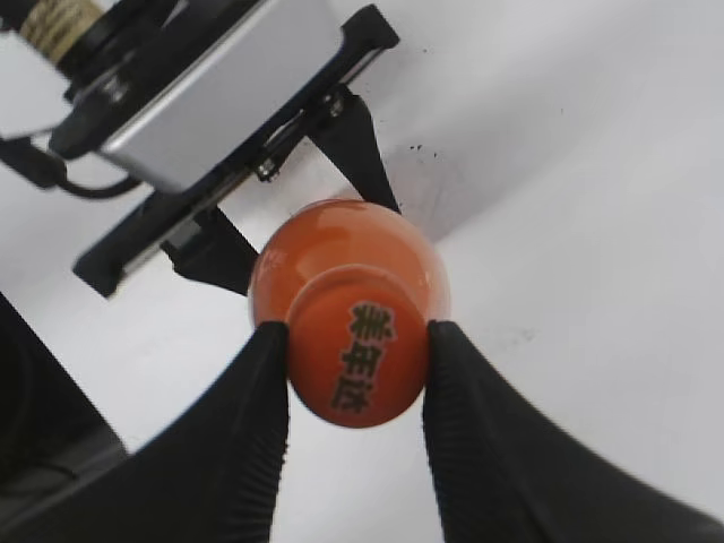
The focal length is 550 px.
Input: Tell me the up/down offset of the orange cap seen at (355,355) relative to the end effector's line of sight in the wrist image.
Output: up: 9 millimetres
